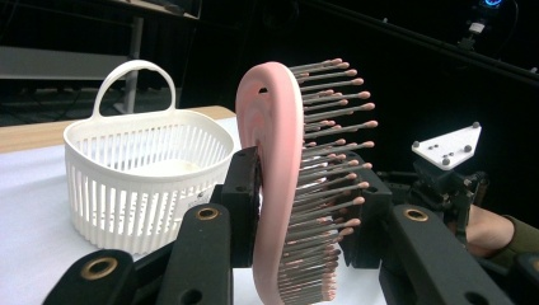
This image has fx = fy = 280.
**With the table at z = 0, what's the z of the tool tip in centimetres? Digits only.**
19.3

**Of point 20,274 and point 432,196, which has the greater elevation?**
point 432,196

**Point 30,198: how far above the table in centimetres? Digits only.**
0.0

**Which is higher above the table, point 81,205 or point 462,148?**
point 462,148

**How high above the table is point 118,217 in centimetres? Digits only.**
5.2

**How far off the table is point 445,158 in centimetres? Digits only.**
17.1

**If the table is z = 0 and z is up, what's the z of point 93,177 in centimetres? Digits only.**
8.7

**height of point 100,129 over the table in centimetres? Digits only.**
9.0

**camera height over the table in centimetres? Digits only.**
24.9

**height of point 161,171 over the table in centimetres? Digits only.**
2.2

